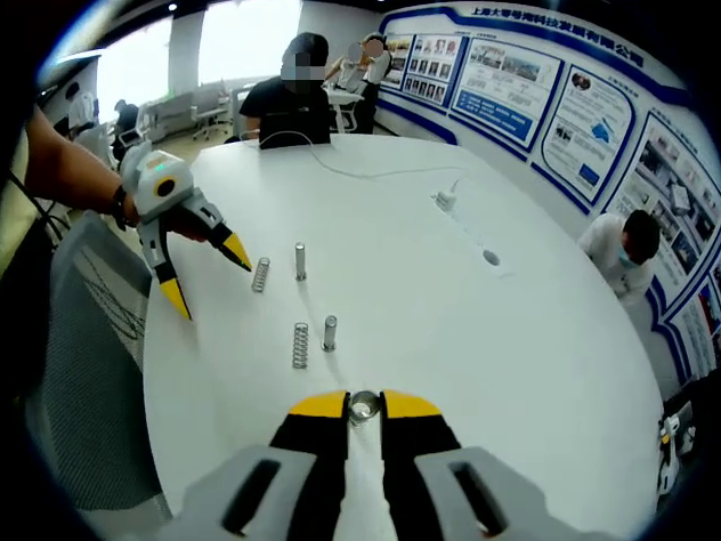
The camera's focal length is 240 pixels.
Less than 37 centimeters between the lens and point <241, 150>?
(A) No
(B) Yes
A
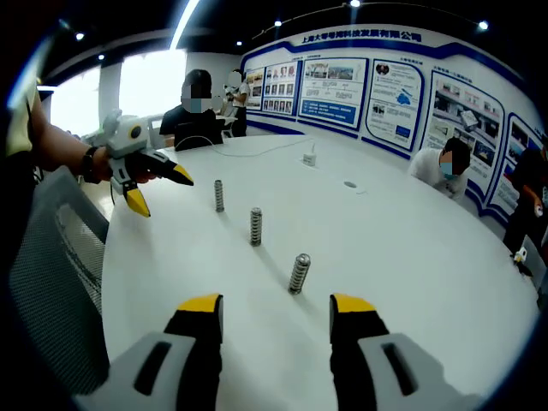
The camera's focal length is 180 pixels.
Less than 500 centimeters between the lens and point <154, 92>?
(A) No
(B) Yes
B
